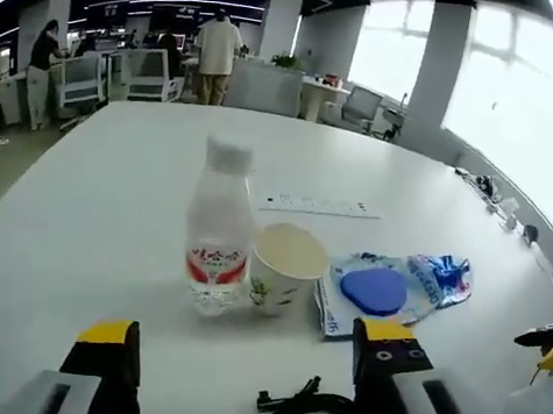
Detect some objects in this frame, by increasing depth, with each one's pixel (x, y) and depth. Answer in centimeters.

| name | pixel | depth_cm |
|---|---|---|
| clear plastic bottle | [220, 220] | 16.0 |
| paper cup | [288, 261] | 21.7 |
| blue oval object | [377, 292] | 27.6 |
| blue white plastic packet | [433, 283] | 27.9 |
| white power strip | [275, 202] | 41.5 |
| office chair | [262, 86] | 137.4 |
| office chair | [80, 79] | 186.9 |
| office chair | [144, 72] | 196.7 |
| office chair | [357, 114] | 253.5 |
| green potted plant | [283, 61] | 299.9 |

